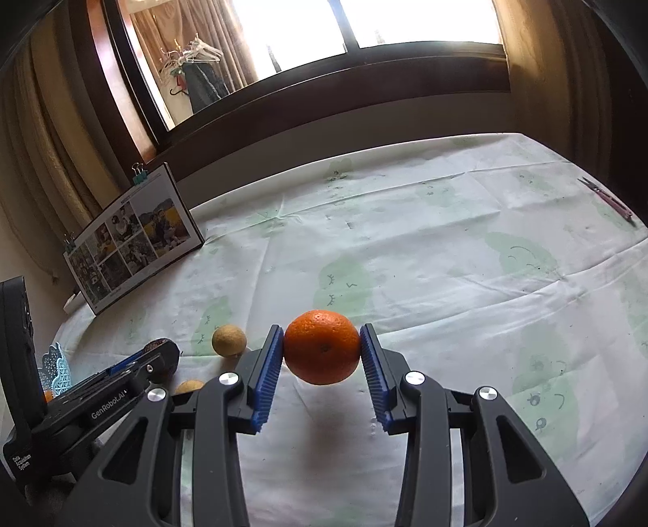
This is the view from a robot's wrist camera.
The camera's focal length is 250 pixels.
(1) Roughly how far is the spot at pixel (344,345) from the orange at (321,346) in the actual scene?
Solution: roughly 1.1 cm
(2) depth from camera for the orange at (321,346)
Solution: Roughly 11.1 cm.
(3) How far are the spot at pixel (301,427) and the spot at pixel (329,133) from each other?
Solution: Looks like 64.0 cm.
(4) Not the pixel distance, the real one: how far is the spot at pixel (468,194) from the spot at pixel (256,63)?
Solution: Roughly 228.2 cm in a straight line.
